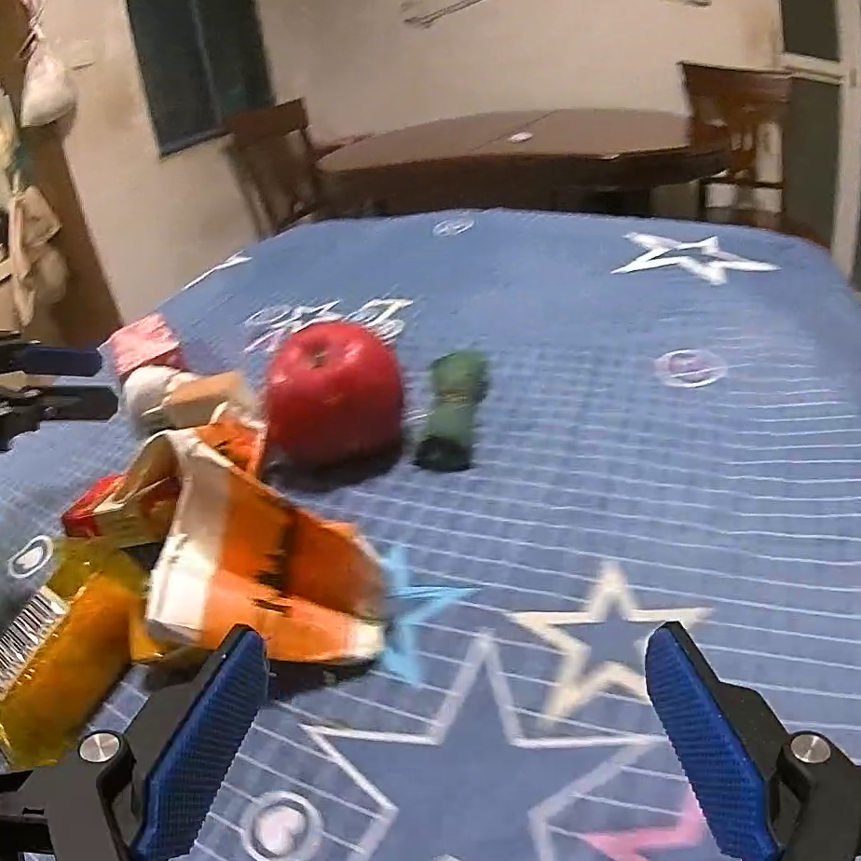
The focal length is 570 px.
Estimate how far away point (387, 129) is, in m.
2.101
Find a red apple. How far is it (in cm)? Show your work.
Position in the image: (335, 398)
Edges: (326, 322), (339, 463)
Size in pixels = √((339 - 326)² + (463 - 322)²) = 142 px
True size ≈ 7.6 cm
Distance from the camera = focal length × true size / size in pixels = 570 × 7.6 / 142 = 30.5 cm
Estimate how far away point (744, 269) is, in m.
0.448
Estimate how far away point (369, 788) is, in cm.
16.3
